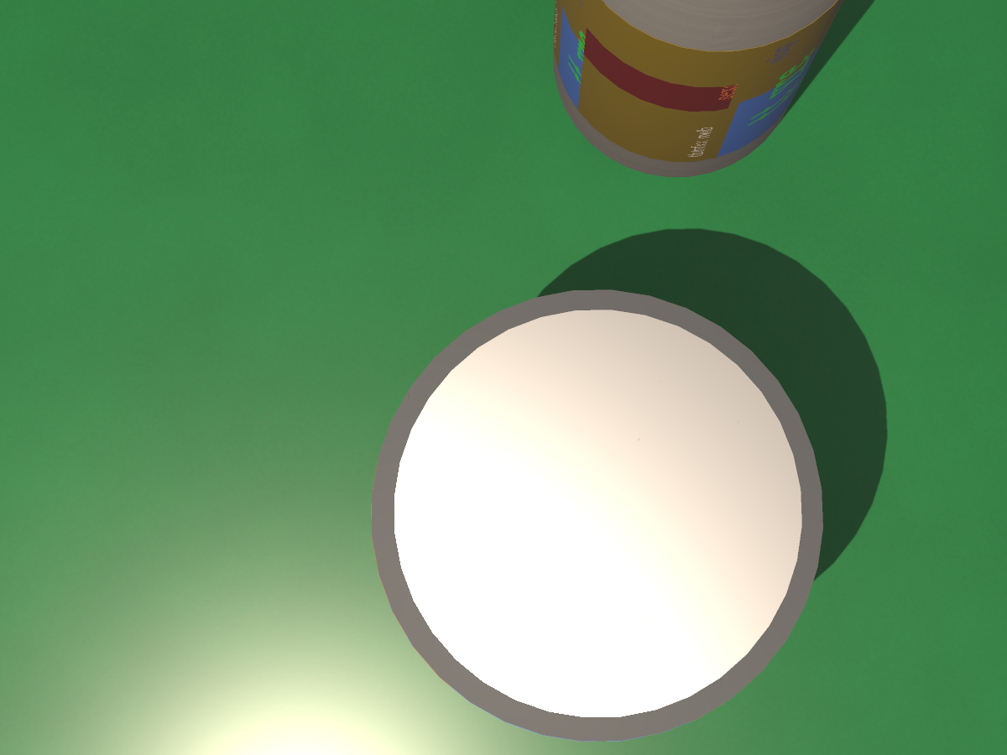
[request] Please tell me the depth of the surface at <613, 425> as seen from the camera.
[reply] about 32.1 cm
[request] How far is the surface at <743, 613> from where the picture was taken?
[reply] about 31.7 cm
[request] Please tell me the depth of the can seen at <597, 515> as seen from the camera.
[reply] about 32.0 cm
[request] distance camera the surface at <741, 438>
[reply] about 32.1 cm
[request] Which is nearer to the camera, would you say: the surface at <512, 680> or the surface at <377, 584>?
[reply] the surface at <512, 680>
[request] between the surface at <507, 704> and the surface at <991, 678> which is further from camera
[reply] the surface at <991, 678>
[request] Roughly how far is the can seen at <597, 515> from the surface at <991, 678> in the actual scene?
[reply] about 14.4 cm
